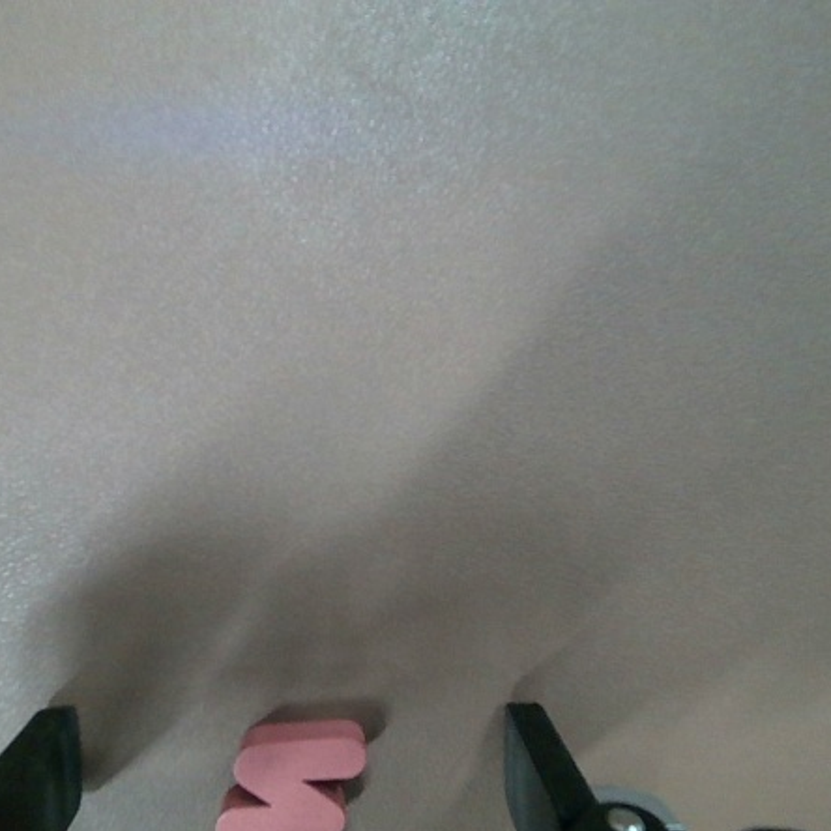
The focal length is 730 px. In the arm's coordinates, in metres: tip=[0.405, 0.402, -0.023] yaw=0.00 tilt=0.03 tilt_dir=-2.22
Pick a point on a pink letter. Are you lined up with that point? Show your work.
Pink letter: at (294, 803)
Where the gripper would land: (292, 715)
Error right in the image ≈ 0.002 m
Error up in the image ≈ -0.006 m
Image right, in the arm's axes = (cos(yaw), sin(yaw)) = (cos(0.00), sin(0.00)) = (1.000, 0.000)
Image up, in the arm's axes = (-sin(yaw), cos(yaw)) = (0.000, 1.000)
Move = error right * image right + error up * image up = 0.002 * (1.000, 0.000) + (-0.006) * (0.000, 1.000) = (0.002, -0.006) m
Target = tip + move = (0.405, 0.402) + (0.002, -0.006) = (0.407, 0.396) m
Length of the move = sqrt(0.002^2 + (-0.006)^2) = 0.006 m
Lined up (within 0.02 m)? 0.006 < 0.02, so yes
